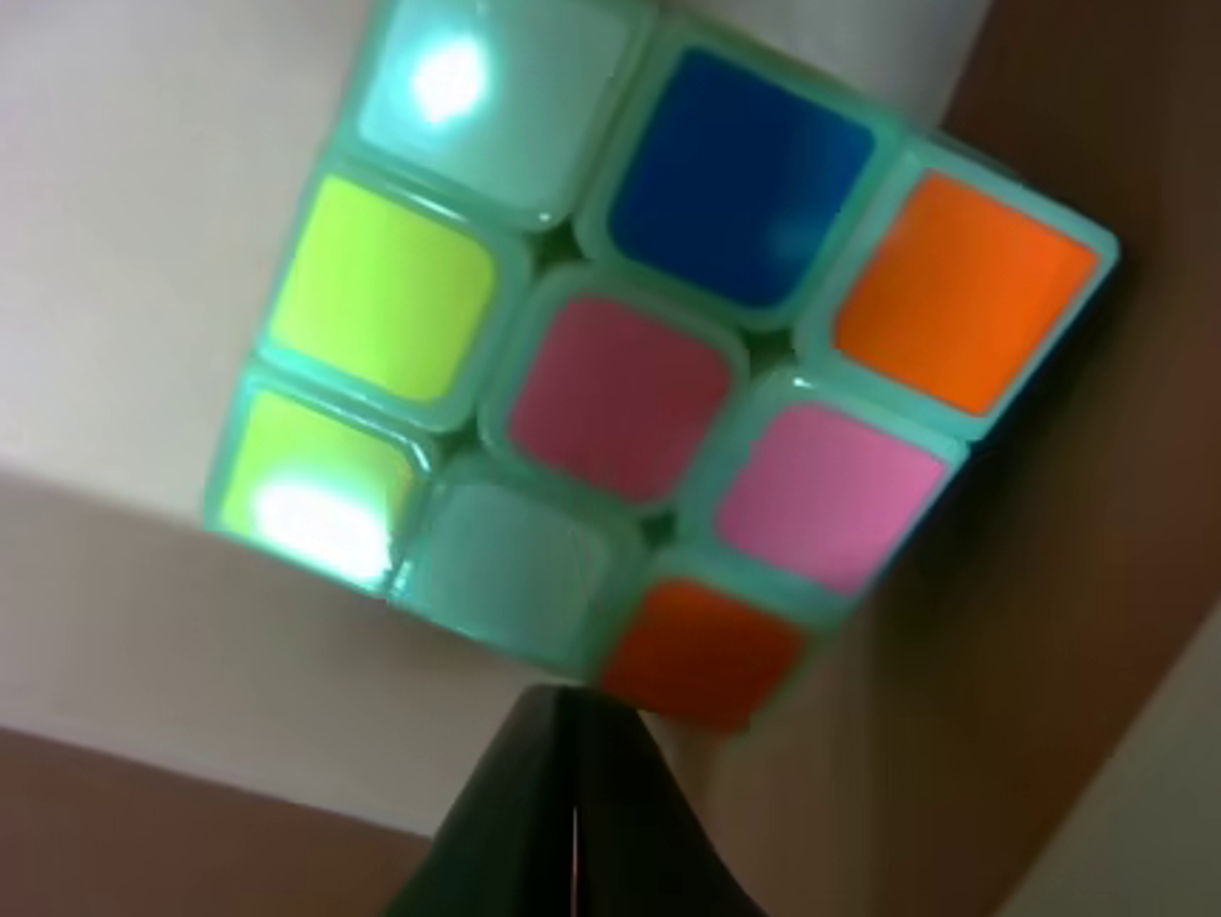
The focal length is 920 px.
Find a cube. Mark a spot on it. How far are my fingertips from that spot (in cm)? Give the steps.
Where the fingertips would meet: pixel (557, 740), depth ~ 9.5 cm
Cube: pixel (620, 367), depth ~ 7.4 cm
Ahead = object depth - fingertip depth = 7.4 - 9.5 = -2.1 cm
Right of the fingertips ~ 0.5 cm
Down from the fingertips ~ -3.8 cm
Total distance = sqrt(ahead**2 + right**2 + down**2) = sqrt((-2.1)**2 + 0.5**2 + (-3.8)**2) = 4.4 cm
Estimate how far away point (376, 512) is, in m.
0.082
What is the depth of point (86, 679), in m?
0.168
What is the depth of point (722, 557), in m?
0.081
